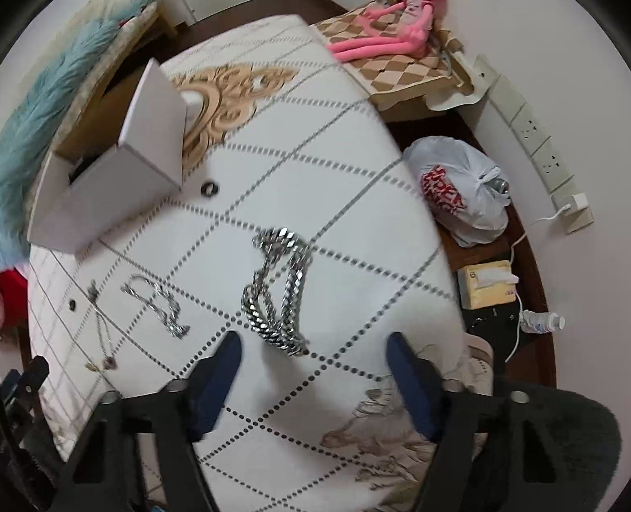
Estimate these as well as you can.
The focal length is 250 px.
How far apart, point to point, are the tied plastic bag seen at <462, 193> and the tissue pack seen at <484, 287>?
203 mm

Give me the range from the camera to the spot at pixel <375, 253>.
140 mm

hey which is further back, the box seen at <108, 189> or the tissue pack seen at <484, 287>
The tissue pack

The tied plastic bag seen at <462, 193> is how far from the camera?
400 mm

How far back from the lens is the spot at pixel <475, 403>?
60 mm

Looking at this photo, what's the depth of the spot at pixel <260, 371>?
133 mm

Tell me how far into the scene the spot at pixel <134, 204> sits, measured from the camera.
164 mm

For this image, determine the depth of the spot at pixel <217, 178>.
169 mm

